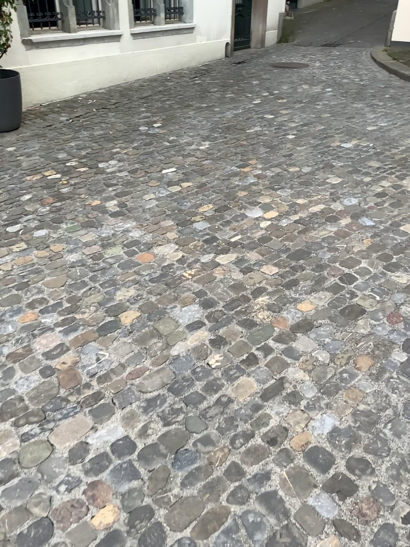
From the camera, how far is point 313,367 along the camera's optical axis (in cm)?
193

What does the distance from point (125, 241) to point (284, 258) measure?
98 cm

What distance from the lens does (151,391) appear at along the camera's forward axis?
1832 mm

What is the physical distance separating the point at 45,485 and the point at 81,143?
365 centimetres

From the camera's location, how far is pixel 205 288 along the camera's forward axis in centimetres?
241

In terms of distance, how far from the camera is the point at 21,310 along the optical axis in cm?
228

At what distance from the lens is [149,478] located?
1.52 meters

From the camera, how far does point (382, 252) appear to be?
2.71m

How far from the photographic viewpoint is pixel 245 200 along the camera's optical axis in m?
3.32

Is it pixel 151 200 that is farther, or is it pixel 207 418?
pixel 151 200

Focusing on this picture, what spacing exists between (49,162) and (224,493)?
11.1 ft

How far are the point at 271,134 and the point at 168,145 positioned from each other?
42.8 inches

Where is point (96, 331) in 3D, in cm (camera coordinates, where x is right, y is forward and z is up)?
(-51, 214, -30)

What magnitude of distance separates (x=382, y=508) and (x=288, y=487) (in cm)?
29

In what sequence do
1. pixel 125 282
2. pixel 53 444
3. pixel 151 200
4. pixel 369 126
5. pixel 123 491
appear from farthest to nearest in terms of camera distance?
pixel 369 126, pixel 151 200, pixel 125 282, pixel 53 444, pixel 123 491

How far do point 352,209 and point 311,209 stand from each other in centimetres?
29

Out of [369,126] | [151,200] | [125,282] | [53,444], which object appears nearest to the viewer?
[53,444]

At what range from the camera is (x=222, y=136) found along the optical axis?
462 cm

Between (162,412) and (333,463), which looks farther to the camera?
(162,412)

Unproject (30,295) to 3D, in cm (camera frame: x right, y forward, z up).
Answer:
(-92, 238, -14)

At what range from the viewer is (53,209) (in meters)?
3.24

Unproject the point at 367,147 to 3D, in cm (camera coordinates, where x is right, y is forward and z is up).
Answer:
(156, 432, 115)

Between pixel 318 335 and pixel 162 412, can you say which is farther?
pixel 318 335
